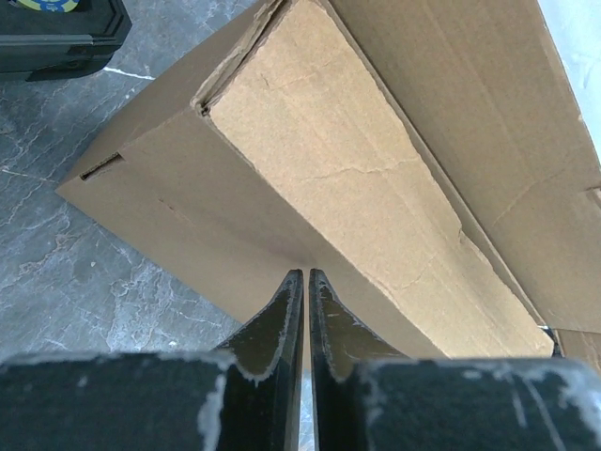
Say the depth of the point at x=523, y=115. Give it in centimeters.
14.1cm

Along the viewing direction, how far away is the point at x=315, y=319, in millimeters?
98mm

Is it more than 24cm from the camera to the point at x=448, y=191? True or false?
false

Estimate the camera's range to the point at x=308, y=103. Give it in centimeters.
12.5cm

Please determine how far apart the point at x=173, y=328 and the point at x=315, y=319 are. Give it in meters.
0.206m

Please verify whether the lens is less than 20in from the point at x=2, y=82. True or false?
true

